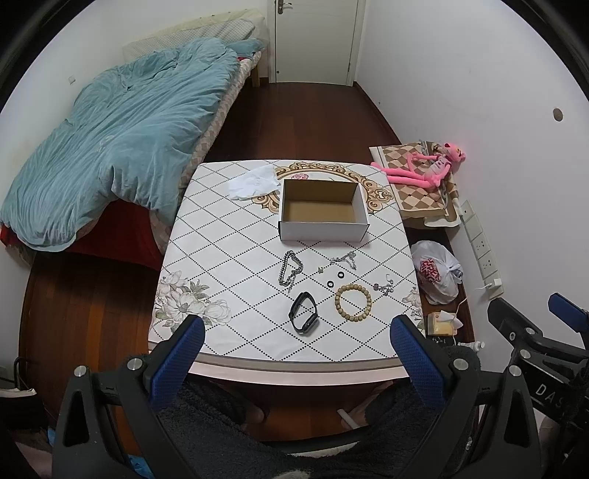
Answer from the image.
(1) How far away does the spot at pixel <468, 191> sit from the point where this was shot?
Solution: 0.763 meters.
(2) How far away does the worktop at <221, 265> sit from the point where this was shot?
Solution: 0.456 meters.
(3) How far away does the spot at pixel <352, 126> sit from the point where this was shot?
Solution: 1.524 meters.
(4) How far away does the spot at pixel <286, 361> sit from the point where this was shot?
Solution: 0.369 meters.
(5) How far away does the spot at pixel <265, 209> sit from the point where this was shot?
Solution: 0.531 meters.
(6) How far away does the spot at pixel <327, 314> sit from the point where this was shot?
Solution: 0.415 meters.
